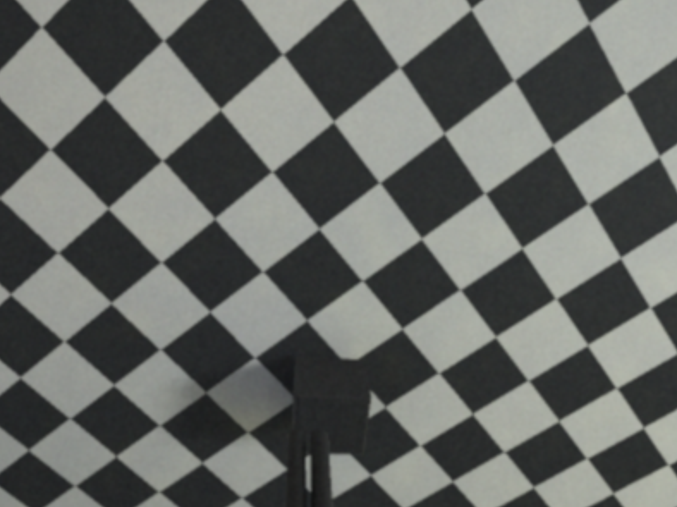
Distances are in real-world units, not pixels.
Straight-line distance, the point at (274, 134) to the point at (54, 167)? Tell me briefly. 0.084 m or so.
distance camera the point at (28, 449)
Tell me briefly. Somewhere near 0.247 m.
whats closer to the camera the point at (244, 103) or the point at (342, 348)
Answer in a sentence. The point at (244, 103) is nearer the lens.
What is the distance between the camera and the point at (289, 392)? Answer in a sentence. It's roughly 0.248 m from the lens.
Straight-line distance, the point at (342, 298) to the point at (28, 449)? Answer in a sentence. The distance is about 0.167 m.
